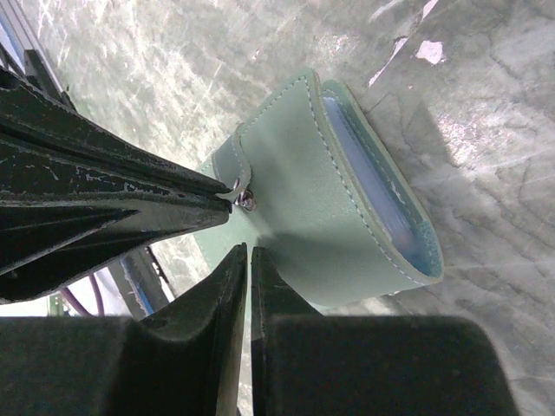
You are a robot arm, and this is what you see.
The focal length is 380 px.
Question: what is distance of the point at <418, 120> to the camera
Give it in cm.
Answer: about 11.5 cm

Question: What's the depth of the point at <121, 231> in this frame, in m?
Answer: about 0.128 m

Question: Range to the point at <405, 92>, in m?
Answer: about 0.116 m

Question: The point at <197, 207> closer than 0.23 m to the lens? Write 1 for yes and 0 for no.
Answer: 1

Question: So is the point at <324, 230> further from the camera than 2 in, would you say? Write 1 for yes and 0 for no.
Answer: 1

